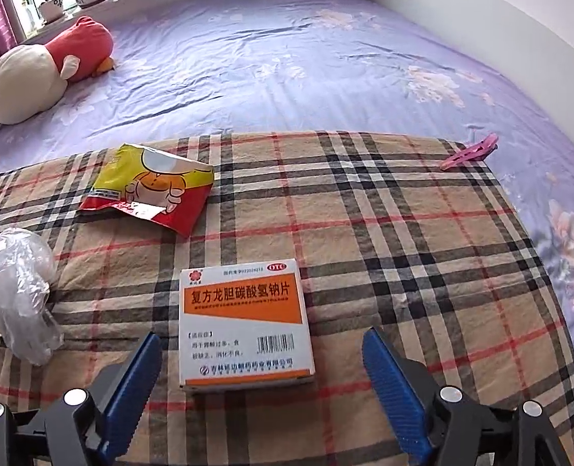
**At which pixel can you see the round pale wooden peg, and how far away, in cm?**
I'd need a view that shows the round pale wooden peg, and this one doesn't.

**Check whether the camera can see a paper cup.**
no

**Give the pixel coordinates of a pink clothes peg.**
(471,152)

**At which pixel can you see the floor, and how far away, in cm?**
I can't find the floor in this picture.

